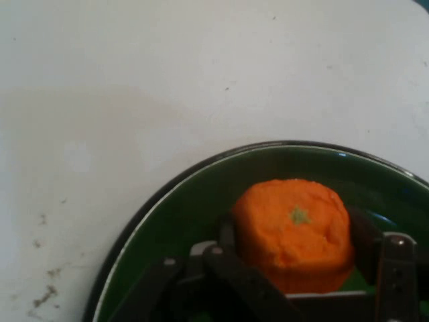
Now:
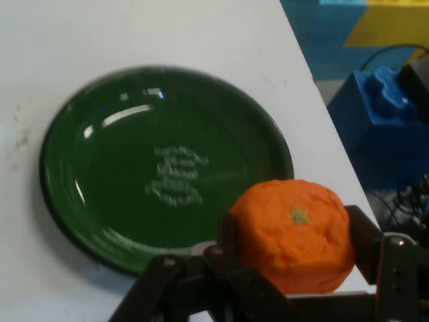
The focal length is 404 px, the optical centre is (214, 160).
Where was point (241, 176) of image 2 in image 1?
out of view
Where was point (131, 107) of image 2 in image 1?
hidden
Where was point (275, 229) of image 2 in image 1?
moved
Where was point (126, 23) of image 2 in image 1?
[224, 70]
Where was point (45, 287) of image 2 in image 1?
out of view
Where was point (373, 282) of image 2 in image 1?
on the gripper
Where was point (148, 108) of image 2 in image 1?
hidden
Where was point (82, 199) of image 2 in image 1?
out of view
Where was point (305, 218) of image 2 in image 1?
moved
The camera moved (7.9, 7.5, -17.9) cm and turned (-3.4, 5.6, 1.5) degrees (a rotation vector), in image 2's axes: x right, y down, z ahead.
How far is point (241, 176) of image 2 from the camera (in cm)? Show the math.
Match in image 1: out of view, so can't triangulate
Depth by eye ≈ 40.0 cm
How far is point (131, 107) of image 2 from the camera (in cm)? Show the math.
Match in image 1: hidden, so can't triangulate
Depth by eye ≈ 40.7 cm
